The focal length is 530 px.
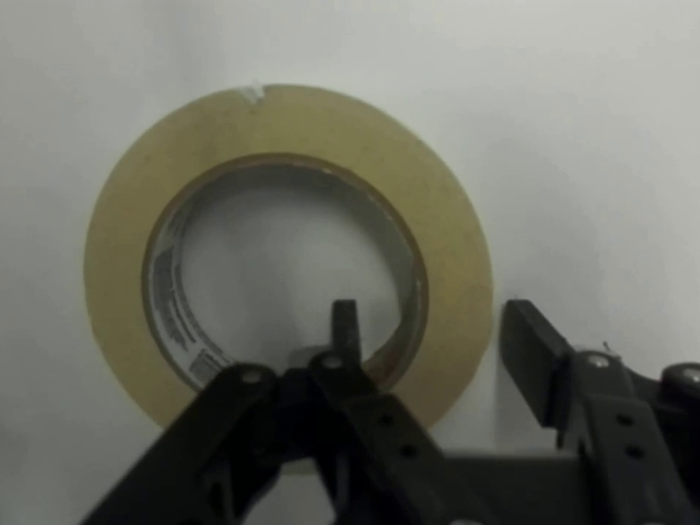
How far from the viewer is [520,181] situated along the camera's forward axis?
152 mm

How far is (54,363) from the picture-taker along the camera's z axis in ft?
0.583

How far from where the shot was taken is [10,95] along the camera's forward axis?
6.03 inches

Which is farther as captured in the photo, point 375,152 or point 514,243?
point 514,243

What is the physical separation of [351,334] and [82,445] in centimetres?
11.6

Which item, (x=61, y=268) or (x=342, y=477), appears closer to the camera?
(x=342, y=477)

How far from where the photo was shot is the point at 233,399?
109mm

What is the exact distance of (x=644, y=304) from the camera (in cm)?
16.1

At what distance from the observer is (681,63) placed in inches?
5.58

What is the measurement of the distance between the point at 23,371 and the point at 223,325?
7.5cm

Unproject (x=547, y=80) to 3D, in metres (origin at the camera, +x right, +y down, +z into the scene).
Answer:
(0.052, -0.048, 0.145)

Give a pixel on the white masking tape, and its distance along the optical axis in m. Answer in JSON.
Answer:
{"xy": [113, 270], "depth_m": 0.140}

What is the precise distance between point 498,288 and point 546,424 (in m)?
0.041

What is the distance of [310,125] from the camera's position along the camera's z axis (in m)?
0.126

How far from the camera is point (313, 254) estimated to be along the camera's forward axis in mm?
161

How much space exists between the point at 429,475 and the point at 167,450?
0.151 ft

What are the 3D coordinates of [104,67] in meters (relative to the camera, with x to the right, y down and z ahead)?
(-0.070, -0.055, 0.150)

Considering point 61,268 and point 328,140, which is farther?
point 61,268
